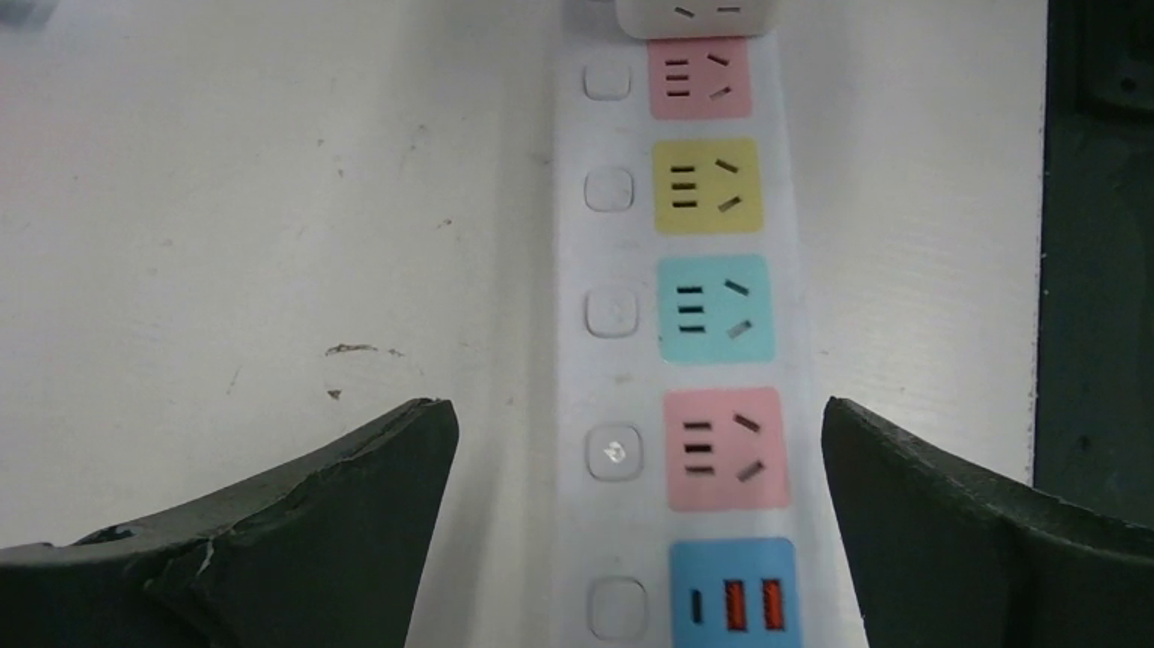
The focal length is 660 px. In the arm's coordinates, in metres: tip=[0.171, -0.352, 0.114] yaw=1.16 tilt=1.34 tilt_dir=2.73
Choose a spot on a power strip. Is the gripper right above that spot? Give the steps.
Power strip: pixel (700, 590)
Spot straight below the gripper: (635, 457)
Offset right in the image ≈ 0.018 m
Offset up in the image ≈ -0.034 m
Image right, in the arm's axes = (cos(yaw), sin(yaw)) = (cos(1.16), sin(1.16)) = (0.399, 0.917)
Image up, in the arm's axes = (-sin(yaw), cos(yaw)) = (-0.917, 0.399)
Move = offset right × image right + offset up × image up = 0.018 × (0.399, 0.917) + (-0.034) × (-0.917, 0.399) = (0.038, 0.003) m
Target = tip + move = (0.171, -0.352) + (0.038, 0.003) = (0.209, -0.349) m
Length of the move = √(0.038² + 0.003²) = 0.038 m
Lined up (within 0.02 m)? 0.038 ≥ 0.02, so no
